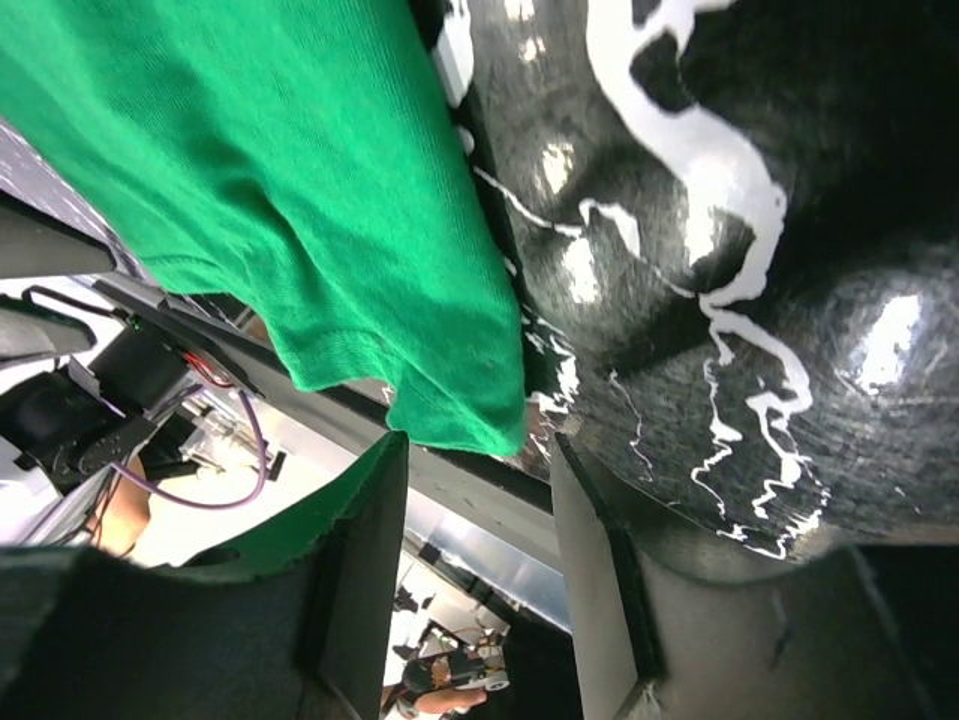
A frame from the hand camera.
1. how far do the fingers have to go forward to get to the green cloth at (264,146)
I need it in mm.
38
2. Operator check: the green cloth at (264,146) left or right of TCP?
left
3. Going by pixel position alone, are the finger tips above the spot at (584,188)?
no
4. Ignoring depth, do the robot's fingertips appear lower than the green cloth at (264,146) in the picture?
yes
